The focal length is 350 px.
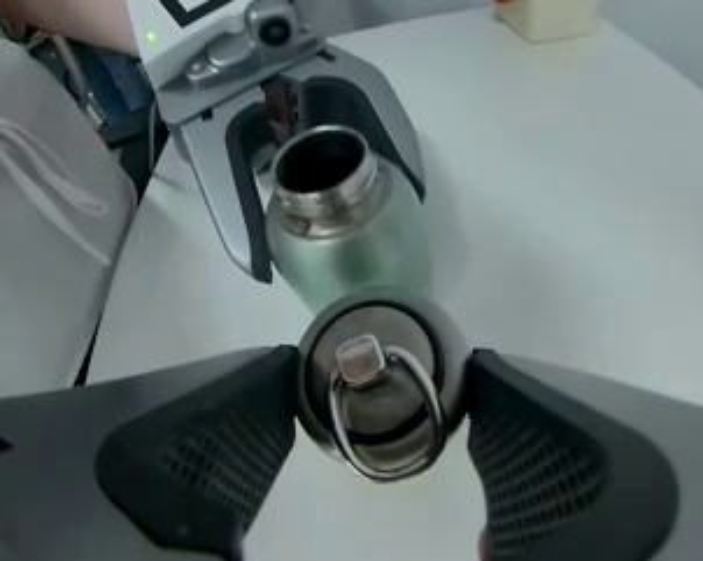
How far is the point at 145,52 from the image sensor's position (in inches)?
5.51

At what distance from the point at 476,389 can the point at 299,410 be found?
4.9cm

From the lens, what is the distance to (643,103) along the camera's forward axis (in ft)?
0.807

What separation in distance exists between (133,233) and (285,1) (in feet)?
0.894

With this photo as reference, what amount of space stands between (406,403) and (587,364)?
0.150 m

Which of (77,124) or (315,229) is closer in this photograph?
(315,229)

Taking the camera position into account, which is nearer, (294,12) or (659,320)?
(294,12)

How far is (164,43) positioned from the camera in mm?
141

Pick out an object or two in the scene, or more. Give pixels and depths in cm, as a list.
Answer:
- freed lid (378, 389): 9.5 cm

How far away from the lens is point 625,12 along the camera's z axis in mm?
377

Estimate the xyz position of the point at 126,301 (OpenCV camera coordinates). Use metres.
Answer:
(-0.193, 0.026, 0.289)

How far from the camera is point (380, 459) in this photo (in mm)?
95

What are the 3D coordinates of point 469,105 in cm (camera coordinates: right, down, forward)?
(11.7, -17.0, 30.4)

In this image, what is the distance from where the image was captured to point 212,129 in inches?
6.67

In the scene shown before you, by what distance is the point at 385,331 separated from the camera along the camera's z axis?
101 millimetres

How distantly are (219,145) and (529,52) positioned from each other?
0.375 m

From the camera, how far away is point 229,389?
0.076 m

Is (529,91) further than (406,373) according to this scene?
Yes
